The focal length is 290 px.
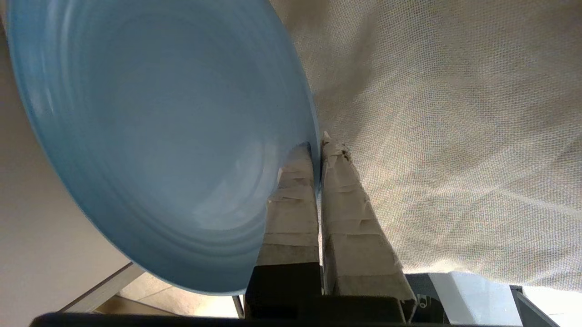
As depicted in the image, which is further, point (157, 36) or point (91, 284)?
point (91, 284)

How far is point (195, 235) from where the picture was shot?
213 mm

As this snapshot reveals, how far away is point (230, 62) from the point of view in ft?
0.547

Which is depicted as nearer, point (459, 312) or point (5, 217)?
point (5, 217)

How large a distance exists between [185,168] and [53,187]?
10.3cm

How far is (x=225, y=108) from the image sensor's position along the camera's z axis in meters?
0.183

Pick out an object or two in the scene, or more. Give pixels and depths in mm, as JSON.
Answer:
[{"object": "plate", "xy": [159, 136], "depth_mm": 208}]

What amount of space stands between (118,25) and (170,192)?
115mm

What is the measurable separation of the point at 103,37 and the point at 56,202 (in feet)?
0.417

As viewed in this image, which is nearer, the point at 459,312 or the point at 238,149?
the point at 238,149

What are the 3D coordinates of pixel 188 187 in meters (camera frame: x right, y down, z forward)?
(-0.076, 0.017, 0.213)

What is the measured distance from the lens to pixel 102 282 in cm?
23.9

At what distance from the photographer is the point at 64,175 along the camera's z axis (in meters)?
0.198

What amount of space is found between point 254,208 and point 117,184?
0.346 ft

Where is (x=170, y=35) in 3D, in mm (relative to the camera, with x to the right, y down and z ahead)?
(-74, -78, 176)

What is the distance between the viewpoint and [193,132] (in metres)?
0.200

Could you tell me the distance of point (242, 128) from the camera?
0.183 meters

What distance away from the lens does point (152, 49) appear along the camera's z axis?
0.604 feet
